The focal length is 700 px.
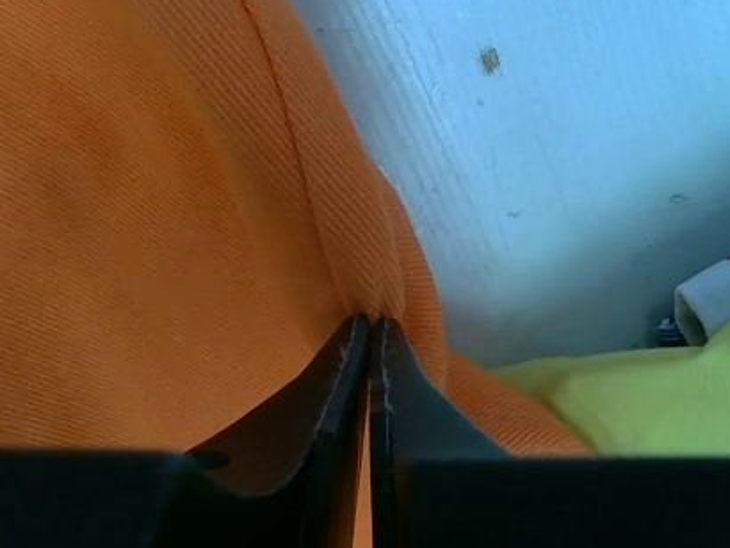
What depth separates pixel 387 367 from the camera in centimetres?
11.3

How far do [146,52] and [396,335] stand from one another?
0.284 ft

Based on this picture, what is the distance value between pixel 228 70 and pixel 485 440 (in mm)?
91

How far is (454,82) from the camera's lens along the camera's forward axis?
177mm

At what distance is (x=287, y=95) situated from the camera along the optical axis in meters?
0.14

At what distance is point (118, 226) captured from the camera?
0.17 m

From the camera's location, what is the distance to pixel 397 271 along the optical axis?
15.1 centimetres

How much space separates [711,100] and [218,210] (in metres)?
0.14

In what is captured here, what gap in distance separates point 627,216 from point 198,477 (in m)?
0.19

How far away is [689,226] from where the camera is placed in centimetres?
20.3

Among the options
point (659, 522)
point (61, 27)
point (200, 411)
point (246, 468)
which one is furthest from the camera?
point (200, 411)

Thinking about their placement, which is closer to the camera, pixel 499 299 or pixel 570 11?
pixel 570 11

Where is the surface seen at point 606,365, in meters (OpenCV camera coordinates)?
(0.061, 0.023, 0.174)

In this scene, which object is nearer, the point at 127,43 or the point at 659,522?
the point at 659,522

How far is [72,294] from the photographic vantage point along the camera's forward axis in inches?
7.10

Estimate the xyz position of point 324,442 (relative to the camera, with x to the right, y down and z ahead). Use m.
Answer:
(-0.005, 0.020, 0.084)

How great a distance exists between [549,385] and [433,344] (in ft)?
0.13

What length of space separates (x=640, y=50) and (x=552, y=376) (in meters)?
0.09

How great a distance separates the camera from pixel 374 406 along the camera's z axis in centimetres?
9.8

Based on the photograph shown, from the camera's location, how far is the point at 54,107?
16.4 cm

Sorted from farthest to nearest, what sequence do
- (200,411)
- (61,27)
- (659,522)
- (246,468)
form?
1. (200,411)
2. (61,27)
3. (246,468)
4. (659,522)

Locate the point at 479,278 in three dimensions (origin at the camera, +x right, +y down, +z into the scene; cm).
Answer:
(3.3, 0.1, 20.0)
